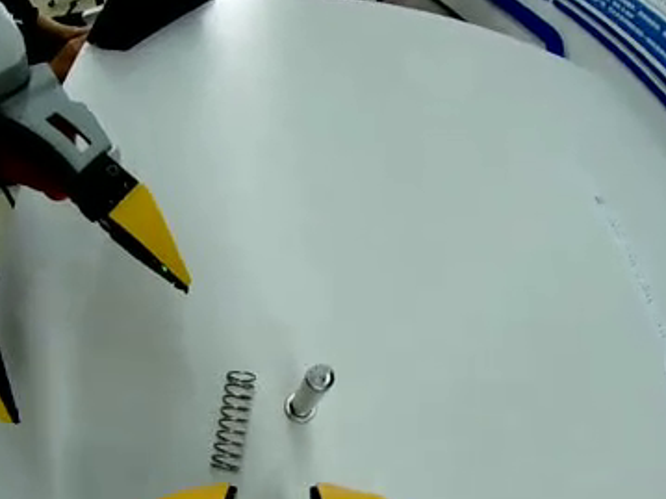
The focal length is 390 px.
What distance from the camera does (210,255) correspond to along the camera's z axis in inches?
9.46

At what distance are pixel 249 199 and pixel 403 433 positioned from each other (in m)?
0.186

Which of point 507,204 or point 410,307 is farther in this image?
point 507,204

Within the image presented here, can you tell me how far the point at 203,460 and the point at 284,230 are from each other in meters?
0.155

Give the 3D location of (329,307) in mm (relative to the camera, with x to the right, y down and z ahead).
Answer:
(-2, 35, 237)

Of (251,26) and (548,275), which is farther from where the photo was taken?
(251,26)

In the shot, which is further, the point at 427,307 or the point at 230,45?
the point at 230,45

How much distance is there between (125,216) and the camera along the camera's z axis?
14.6 cm

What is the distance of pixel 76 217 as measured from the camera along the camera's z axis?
236mm

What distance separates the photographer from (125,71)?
35.4 centimetres

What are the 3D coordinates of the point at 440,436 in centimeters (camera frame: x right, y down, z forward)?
(6.6, 10.6, 20.3)

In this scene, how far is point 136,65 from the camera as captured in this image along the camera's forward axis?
14.28 inches

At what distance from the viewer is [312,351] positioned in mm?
218

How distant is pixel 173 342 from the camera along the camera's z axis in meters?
0.202

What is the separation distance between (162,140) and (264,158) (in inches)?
3.47

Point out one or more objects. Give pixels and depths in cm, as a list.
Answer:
- spring (232, 422): 18.4 cm

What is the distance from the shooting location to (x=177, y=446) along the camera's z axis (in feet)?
0.557

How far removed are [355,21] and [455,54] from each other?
0.515ft
